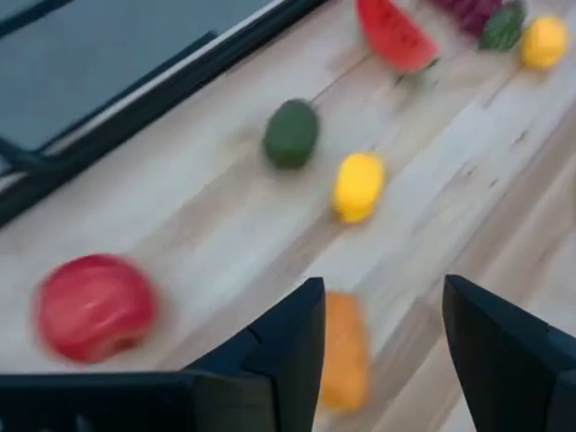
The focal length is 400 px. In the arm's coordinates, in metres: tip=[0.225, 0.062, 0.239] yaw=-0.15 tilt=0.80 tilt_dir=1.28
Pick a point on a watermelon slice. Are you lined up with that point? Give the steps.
Watermelon slice: pixel (399, 41)
Spot straight below the gripper: (317, 375)
Offset right in the image ≈ 0.076 m
Offset up in the image ≈ 0.345 m
Image right, in the arm's axes = (cos(yaw), sin(yaw)) = (cos(-0.15), sin(-0.15)) = (0.989, -0.149)
Image up, in the arm's axes = (-sin(yaw), cos(yaw)) = (0.149, 0.989)
Move = offset right * image right + offset up * image up = 0.076 * (0.989, -0.149) + 0.345 * (0.149, 0.989) = (0.127, 0.330) m
Goal = tip + move = (0.225, 0.062) + (0.127, 0.330) = (0.352, 0.392) m
Distance to move = sqrt(0.127^2 + 0.330^2) = 0.354 m
Lined up (within 0.02 m)? 0.354 >= 0.02, so no
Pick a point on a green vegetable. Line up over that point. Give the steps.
Green vegetable: pixel (292, 127)
Spot straight below the gripper: (317, 375)
Offset right in the image ≈ -0.034 m
Offset up in the image ≈ 0.217 m
Image right, in the arm's axes = (cos(yaw), sin(yaw)) = (cos(-0.15), sin(-0.15)) = (0.989, -0.149)
Image up, in the arm's axes = (-sin(yaw), cos(yaw)) = (0.149, 0.989)
Move = offset right * image right + offset up * image up = -0.034 * (0.989, -0.149) + 0.217 * (0.149, 0.989) = (-0.001, 0.220) m
Goal = tip + move = (0.225, 0.062) + (-0.001, 0.220) = (0.224, 0.282) m
Distance to move = sqrt((-0.001)^2 + 0.220^2) = 0.220 m
Lined up before the move (within 0.02 m)? 0.220 >= 0.02, so no
